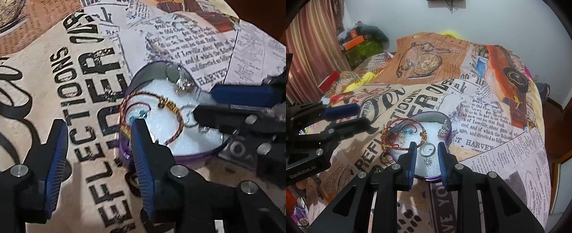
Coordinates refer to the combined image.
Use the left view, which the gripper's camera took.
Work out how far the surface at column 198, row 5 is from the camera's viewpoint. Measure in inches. Maybe 20.3 inches.
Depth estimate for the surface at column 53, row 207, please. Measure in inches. 3.1 inches or so.
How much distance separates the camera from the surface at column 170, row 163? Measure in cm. It's roughly 9.6 centimetres from the lens.
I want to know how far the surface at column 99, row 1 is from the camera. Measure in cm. I'd say 35.9 centimetres.
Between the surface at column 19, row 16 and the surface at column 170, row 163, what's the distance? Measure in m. My estimate is 0.393 metres.
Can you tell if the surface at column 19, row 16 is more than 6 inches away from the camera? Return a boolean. True
